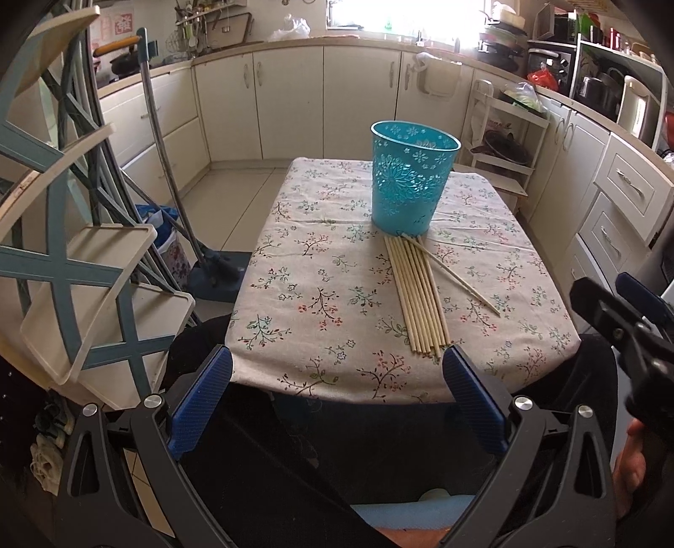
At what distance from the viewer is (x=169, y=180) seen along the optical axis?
0.489 meters

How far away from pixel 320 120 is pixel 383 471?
1517 millimetres

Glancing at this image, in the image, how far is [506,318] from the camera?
0.304 metres

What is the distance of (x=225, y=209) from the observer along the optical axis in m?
1.223

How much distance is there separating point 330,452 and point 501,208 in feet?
2.340

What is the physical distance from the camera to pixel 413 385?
0.839ft

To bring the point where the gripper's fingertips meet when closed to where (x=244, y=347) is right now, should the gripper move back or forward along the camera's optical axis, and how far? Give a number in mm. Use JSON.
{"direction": "forward", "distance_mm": 139}

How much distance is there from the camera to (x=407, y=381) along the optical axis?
25.7 centimetres

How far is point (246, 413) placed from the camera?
251 millimetres

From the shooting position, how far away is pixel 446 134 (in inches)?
13.57

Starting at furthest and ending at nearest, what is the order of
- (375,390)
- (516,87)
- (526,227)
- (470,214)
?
(526,227)
(516,87)
(470,214)
(375,390)

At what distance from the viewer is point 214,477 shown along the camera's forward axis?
0.200 meters

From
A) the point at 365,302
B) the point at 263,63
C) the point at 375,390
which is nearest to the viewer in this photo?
the point at 375,390

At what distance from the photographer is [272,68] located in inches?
39.66

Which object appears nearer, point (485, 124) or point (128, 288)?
point (128, 288)

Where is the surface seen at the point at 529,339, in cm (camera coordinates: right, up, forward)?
(26.8, -9.1, 27.8)

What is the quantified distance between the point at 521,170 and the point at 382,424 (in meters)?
1.323

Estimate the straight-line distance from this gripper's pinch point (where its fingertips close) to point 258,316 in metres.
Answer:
0.193

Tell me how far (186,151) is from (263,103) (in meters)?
0.516

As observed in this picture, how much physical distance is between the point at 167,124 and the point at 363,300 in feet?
4.503

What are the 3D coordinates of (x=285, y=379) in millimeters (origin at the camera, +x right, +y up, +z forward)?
(-53, -111, 256)

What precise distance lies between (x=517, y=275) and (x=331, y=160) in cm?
48.4

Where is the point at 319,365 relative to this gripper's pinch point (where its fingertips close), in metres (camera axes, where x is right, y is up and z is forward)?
(-0.017, -0.062, 0.133)

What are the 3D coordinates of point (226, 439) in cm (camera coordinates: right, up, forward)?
(-12.3, -18.5, 22.9)

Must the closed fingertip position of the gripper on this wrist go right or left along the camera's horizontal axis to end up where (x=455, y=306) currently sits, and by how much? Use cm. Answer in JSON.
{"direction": "right", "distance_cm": 16.1}

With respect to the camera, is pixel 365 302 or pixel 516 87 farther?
pixel 516 87

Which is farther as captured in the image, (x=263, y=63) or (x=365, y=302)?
(x=263, y=63)
